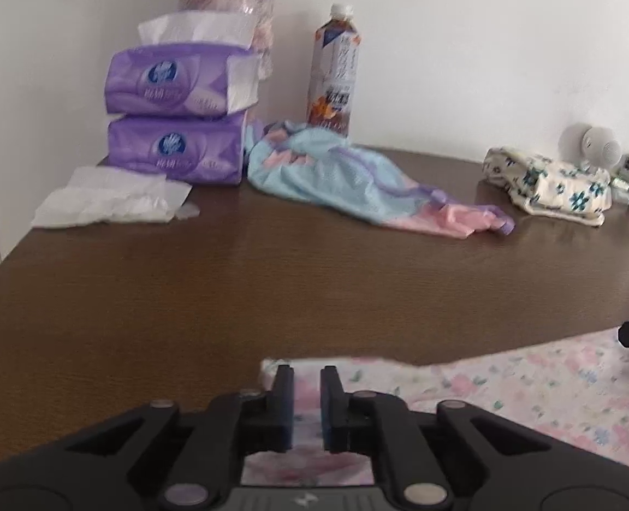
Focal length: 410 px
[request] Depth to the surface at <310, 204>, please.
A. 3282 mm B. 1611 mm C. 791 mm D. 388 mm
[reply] D
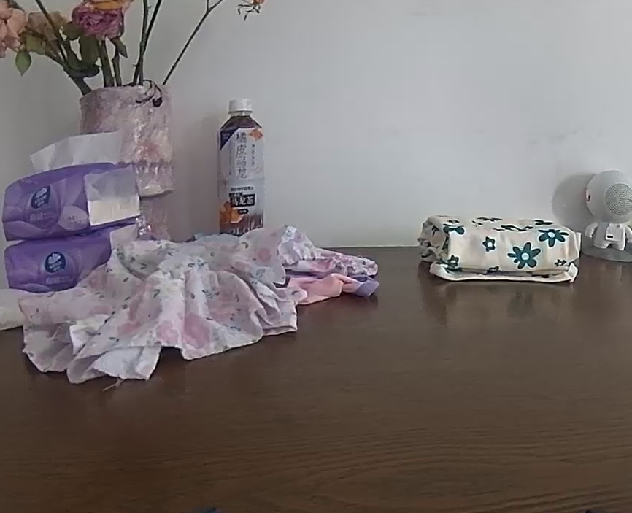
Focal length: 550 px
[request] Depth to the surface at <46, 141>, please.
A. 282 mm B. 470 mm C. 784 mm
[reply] C
